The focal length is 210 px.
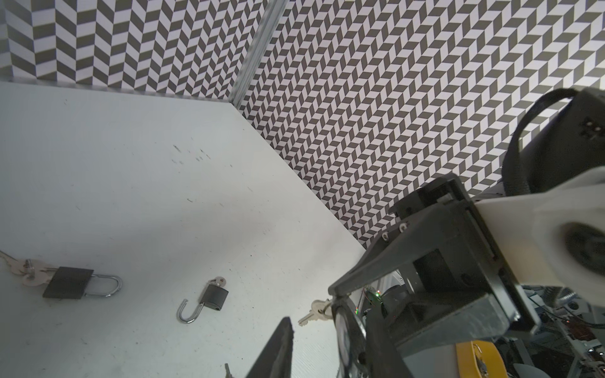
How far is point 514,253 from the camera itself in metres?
0.12

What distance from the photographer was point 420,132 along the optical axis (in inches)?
24.50

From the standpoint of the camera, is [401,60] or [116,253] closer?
[116,253]

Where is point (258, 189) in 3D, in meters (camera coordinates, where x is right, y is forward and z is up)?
(-0.178, 0.555, 0.044)

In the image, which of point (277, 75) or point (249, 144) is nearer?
point (249, 144)

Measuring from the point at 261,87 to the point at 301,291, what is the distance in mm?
657

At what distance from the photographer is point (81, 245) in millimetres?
272

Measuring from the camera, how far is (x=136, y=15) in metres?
0.42

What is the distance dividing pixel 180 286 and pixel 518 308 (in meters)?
0.39

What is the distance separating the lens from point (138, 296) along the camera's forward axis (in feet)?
0.91

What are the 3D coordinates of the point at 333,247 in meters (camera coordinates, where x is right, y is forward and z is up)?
(0.020, 0.614, -0.108)

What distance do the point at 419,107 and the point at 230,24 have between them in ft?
1.85

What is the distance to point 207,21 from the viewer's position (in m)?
0.53

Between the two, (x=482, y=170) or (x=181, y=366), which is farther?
(x=482, y=170)

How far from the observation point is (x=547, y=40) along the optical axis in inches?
18.67

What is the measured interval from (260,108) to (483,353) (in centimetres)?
112.2

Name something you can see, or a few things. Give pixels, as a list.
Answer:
- key [312,314]

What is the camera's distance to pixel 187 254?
1.138 feet
